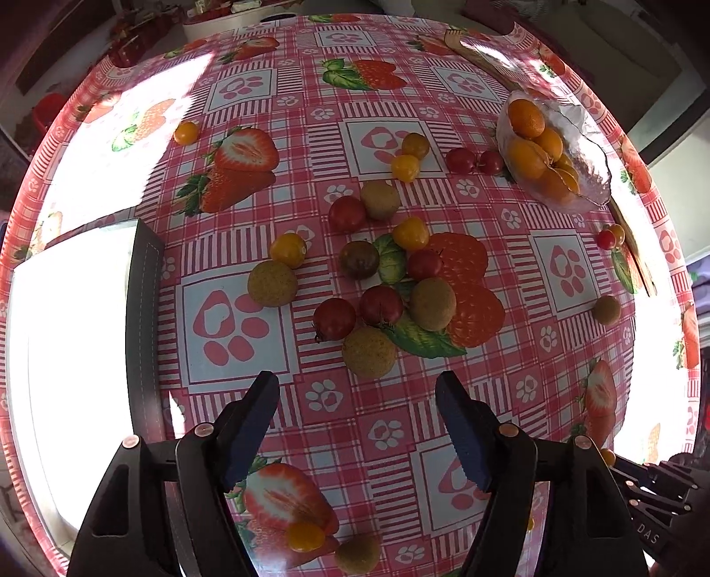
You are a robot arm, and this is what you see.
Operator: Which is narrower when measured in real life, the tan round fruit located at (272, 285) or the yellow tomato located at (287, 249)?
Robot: the yellow tomato
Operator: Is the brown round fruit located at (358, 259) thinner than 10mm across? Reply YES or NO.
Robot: NO
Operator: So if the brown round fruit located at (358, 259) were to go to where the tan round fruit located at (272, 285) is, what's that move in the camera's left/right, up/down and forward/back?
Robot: left 47mm, down 15mm and back 10mm
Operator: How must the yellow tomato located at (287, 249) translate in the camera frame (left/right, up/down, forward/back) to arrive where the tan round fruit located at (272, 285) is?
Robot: left 6mm, down 21mm and back 8mm
